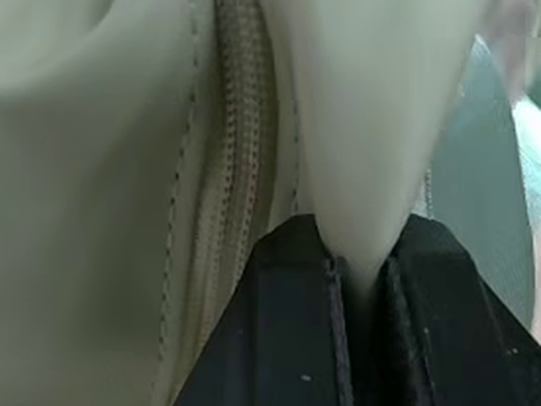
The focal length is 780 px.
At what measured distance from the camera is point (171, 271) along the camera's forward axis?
4.13 inches

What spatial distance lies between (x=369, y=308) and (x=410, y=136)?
0.73 inches

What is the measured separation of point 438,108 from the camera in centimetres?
8.3

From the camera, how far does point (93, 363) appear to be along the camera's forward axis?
108 millimetres

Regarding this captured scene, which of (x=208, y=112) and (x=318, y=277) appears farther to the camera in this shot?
(x=208, y=112)

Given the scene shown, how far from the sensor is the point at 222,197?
10.1cm

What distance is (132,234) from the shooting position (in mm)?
103

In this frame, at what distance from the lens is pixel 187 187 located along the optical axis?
10.1cm

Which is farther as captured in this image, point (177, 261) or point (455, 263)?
point (177, 261)

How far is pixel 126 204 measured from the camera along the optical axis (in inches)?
3.97

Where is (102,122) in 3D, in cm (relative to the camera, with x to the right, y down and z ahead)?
(-2.0, -1.0, 9.4)

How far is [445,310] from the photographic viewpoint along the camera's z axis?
0.229 feet

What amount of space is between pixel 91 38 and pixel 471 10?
44 millimetres

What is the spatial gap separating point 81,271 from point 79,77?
27 millimetres

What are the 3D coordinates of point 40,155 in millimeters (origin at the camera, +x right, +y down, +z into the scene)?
(-28, -6, 96)

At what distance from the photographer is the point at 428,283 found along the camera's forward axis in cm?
7.3

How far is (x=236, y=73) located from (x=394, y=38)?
0.069 feet

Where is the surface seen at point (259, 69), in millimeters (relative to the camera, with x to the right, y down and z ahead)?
(-1, -16, 94)

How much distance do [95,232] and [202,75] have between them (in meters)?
0.026

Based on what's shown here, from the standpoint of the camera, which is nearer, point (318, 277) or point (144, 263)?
point (318, 277)
